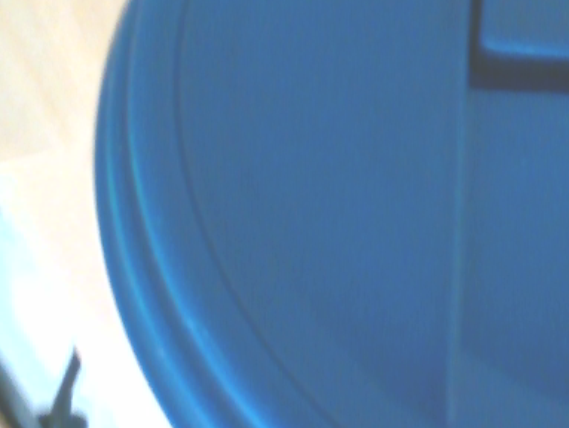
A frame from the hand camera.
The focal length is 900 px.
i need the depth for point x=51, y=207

39.9 cm, roughly.

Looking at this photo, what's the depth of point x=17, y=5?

I'd estimate 36.3 cm.

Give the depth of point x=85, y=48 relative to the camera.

It's about 36.9 cm away.

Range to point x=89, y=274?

Close to 41.2 cm.

